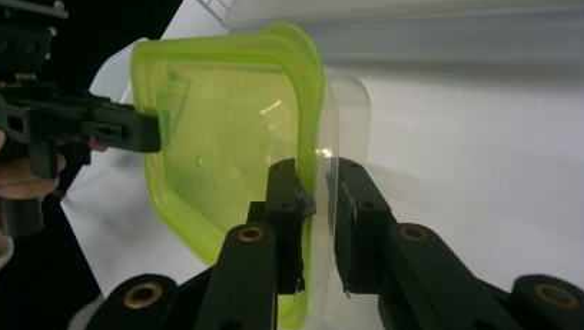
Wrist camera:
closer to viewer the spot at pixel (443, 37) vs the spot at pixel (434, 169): The spot at pixel (434, 169).
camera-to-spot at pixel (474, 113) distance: 6 inches.
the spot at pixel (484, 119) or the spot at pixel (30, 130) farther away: The spot at pixel (30, 130).
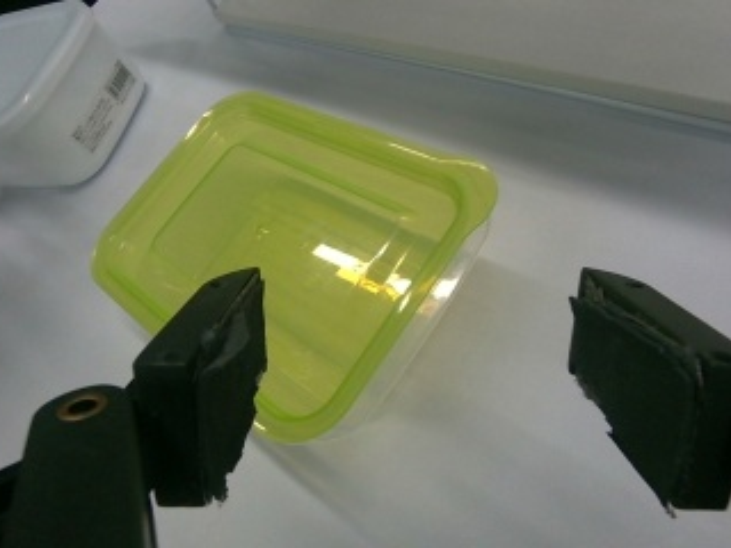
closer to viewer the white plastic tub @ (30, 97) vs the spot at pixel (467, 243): The spot at pixel (467, 243).
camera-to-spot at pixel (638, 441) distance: 3 inches.
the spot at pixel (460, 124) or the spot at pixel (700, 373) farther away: The spot at pixel (460, 124).
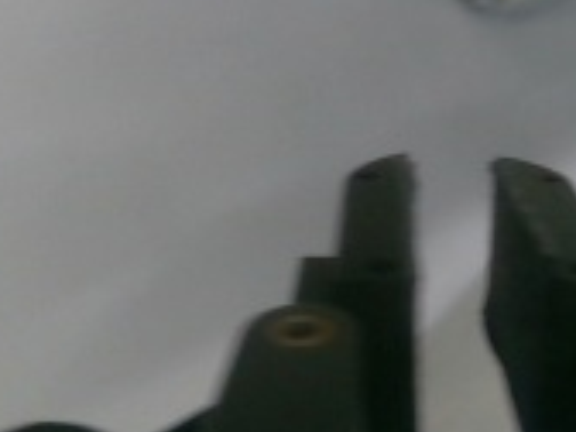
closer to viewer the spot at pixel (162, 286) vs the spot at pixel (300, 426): The spot at pixel (300, 426).
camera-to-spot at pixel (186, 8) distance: 8 inches.
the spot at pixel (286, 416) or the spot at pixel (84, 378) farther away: The spot at pixel (84, 378).
